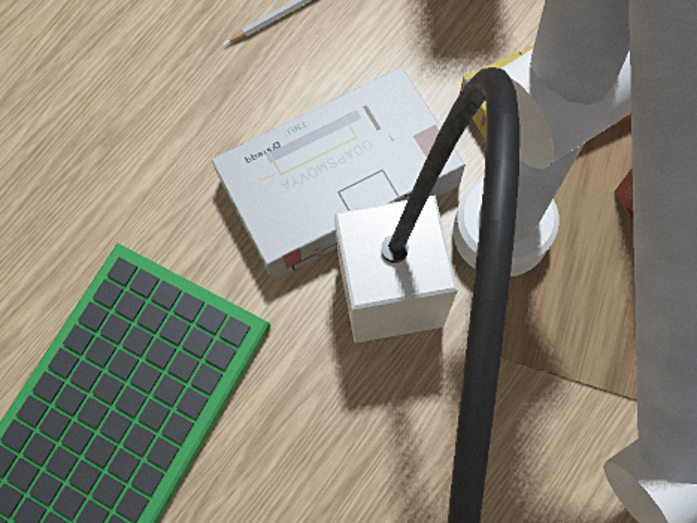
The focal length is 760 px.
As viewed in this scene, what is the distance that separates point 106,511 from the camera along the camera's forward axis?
1.594 feet

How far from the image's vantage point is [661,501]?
398 millimetres

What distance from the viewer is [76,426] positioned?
0.505 m

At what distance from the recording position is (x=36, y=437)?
1.651 feet

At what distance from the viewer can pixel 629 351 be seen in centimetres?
52.9

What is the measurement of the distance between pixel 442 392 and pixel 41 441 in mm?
276

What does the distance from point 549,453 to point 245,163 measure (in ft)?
0.954

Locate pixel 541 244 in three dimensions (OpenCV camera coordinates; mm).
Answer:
(130, -11, 519)

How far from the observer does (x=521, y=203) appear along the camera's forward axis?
46.0 cm

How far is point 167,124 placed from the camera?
1.967 ft

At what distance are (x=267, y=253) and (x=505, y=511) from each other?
23.4 centimetres

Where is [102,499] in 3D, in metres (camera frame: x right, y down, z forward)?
(-0.162, 0.157, 0.489)

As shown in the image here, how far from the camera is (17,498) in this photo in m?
0.490

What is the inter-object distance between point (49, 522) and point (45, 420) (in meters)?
0.067

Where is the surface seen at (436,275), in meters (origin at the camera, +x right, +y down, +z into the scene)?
(0.053, 0.009, 0.458)

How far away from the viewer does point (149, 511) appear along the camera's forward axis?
0.488 metres
